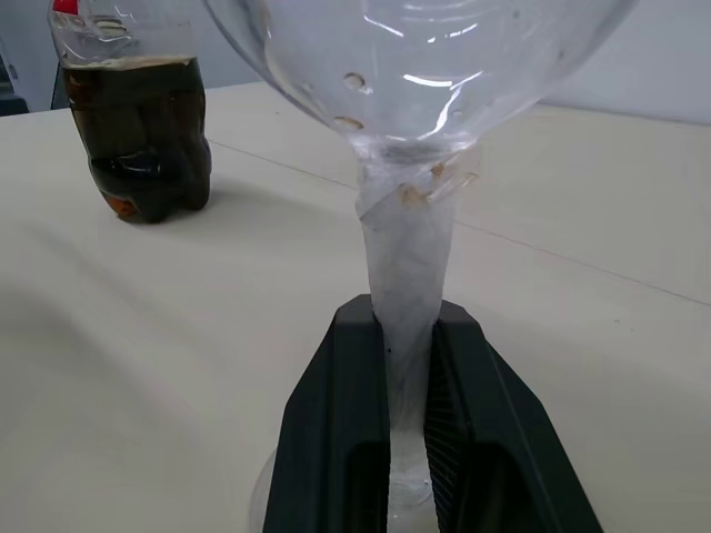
### distance camera the drink near (150, 143)
Round it.
9 inches

### Work out which of the surface at (77, 63) and the surface at (400, 172) is closer to the camera.
the surface at (400, 172)

### At what distance from the camera does the surface at (170, 429) appear? Round it.
5 inches

### Find the depth of the surface at (441, 332). Round it.
3 inches

